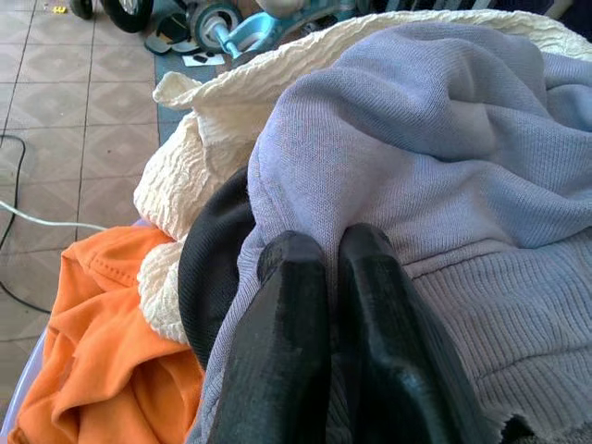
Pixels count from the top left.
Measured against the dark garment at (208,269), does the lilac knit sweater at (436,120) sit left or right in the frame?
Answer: Right
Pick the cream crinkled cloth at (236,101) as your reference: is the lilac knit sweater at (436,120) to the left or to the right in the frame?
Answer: Right
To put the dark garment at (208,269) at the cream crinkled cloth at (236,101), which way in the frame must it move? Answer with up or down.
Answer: Up
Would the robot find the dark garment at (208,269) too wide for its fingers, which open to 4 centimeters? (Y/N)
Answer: N
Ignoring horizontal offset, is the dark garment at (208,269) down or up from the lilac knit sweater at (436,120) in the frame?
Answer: Down
